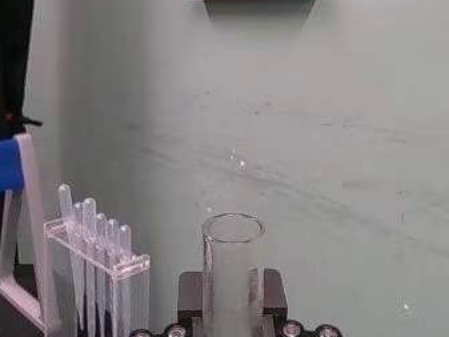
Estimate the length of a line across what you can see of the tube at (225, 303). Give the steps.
Real size: about 1.6 cm
Endpoints: (203, 303), (261, 303)
Size in the image = 261 - 203 = 58 px
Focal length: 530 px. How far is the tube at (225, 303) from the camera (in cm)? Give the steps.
Depth = focal length * real size / size in the image = 530 * 1.6 / 58 = 14.6 cm
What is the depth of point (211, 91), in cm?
97.6
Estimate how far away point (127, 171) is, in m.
1.21
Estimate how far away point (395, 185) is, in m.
0.71
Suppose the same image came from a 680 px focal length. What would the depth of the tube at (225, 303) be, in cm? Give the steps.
Depth = focal length * real size / size in the image = 680 * 1.6 / 58 = 18.8 cm
